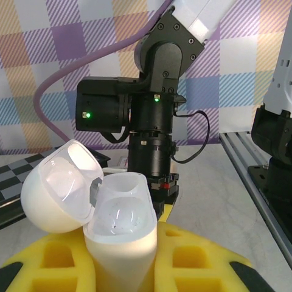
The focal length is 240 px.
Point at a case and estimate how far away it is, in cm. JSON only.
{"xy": [118, 246], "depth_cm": 5.8}
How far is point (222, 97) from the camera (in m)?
0.650
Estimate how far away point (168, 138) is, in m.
0.304
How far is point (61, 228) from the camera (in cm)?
6.3
